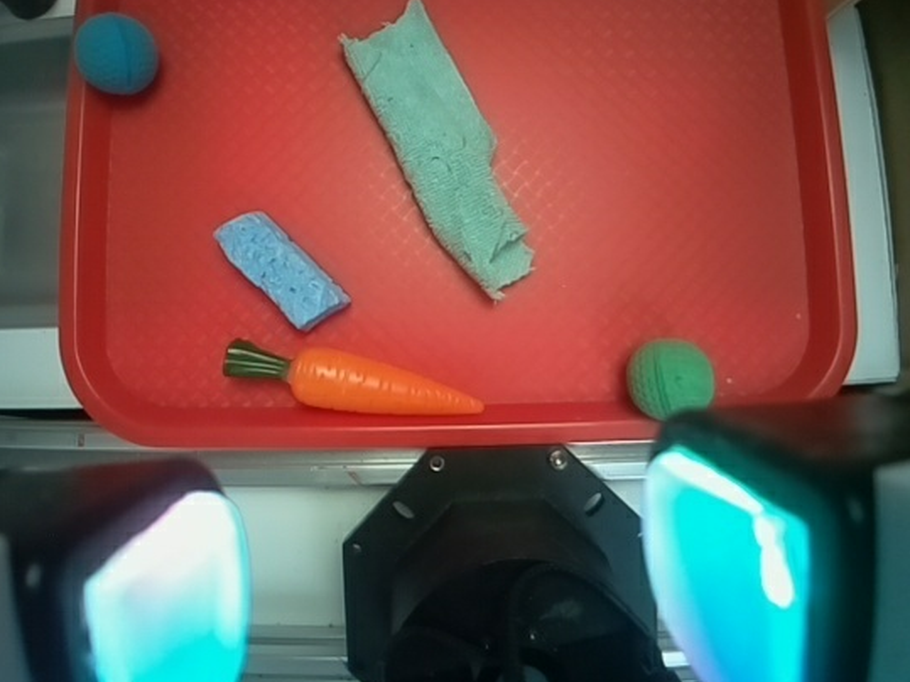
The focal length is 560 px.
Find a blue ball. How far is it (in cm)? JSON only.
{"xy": [119, 53], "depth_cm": 27.2}
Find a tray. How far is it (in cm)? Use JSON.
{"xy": [696, 137], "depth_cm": 30.6}
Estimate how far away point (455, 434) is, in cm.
28.1
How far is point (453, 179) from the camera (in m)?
0.279
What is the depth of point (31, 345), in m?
0.288
